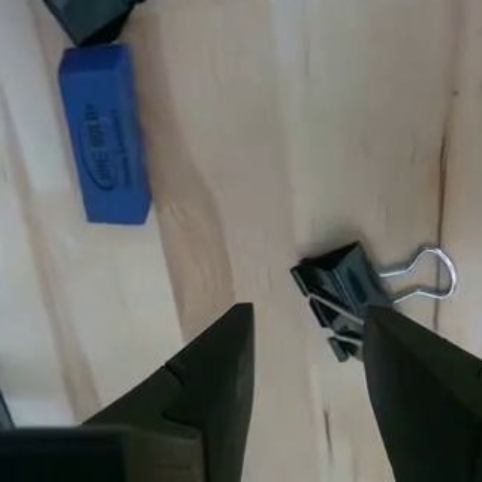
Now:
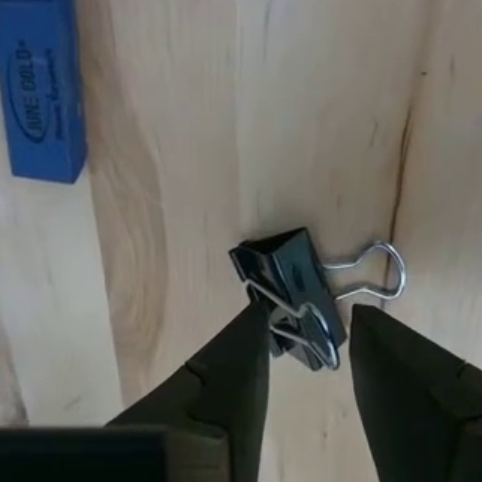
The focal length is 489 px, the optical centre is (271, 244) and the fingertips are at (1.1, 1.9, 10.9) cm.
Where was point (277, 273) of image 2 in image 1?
[338, 285]
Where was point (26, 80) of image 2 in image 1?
[94, 138]
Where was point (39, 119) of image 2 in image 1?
[109, 170]
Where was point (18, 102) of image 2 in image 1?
[89, 157]
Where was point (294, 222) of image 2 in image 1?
[347, 238]
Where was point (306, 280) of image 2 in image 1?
[365, 289]
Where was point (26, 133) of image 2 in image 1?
[97, 184]
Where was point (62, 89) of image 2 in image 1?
[127, 143]
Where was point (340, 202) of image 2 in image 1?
[389, 216]
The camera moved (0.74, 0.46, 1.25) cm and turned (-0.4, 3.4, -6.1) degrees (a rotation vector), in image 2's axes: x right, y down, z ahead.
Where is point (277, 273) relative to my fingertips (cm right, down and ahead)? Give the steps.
Same point in image 1: (338, 285)
Lens distortion: small
With the camera's turn undone = (338, 285) rotated by (0.4, -3.4, 6.1) degrees = (304, 287)
Shift in x = 304 − 277 = 27 px
Pixels from centre = 304 − 271 = 33 px
Depth = (focal length × move right − pixels from centre × move ahead) ÷ shift = (489 × 0.74 − 33 × 1.25) ÷ 27 = (361.86 − 41.25) ÷ 27 = 320.61 ÷ 27 = 11.9 cm
Right of the camera = (x − centre x) × depth ÷ focal length = (277 − 271) × 11.9 ÷ 489 = 0.1 cm
Down from the camera = (y − centre y) × depth ÷ focal length = (273 − 244) × 11.9 ÷ 489 = 0.7 cm
Offset = (right, down, depth) − fingertips = (0.1, 0.7, 11.9) − (1.1, 1.9, 10.9) = (-1.0, -1.2, 1.0) cm
If I closed now, would that point be between the fingertips? maybe
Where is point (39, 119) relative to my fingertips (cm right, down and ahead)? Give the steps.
Same point in image 1: (109, 170)
Lens distortion: small
With the camera's turn undone = (109, 170) rotated by (0.4, -3.4, 6.1) degrees = (85, 146)
Shift in x = 85 − 39 = 46 px
Pixels from centre = 85 − 271 = -186 px
Depth = (focal length × move right − pixels from centre × move ahead) ÷ shift = (489 × 0.74 − (-186) × 1.25) ÷ 46 = (361.86 − (-232.5)) ÷ 46 = 594.36 ÷ 46 = 12.9 cm
Right of the camera = (x − centre x) × depth ÷ focal length = (39 − 271) × 12.9 ÷ 489 = -6.1 cm
Down from the camera = (y − centre y) × depth ÷ focal length = (119 − 244) × 12.9 ÷ 489 = -3.3 cm
Offset = (right, down, depth) − fingertips = (-6.1, -3.3, 12.9) − (1.1, 1.9, 10.9) = (-7.2, -5.2, 2.0) cm
If I closed now, would that point be between the fingertips? no
